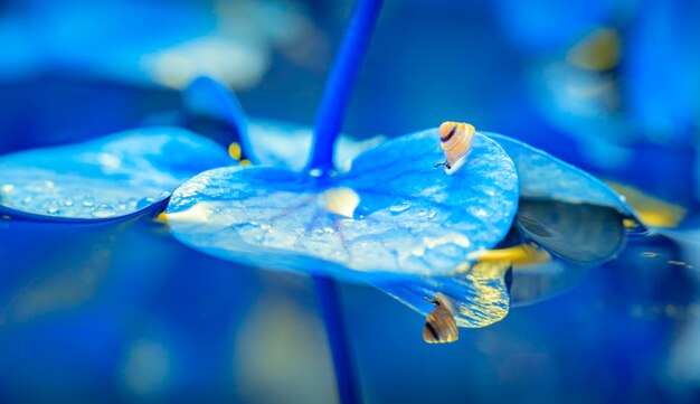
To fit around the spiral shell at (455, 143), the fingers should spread 0.7 centimeters.
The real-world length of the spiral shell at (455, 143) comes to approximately 1.2 centimeters.
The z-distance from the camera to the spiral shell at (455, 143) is 28.5 centimeters.
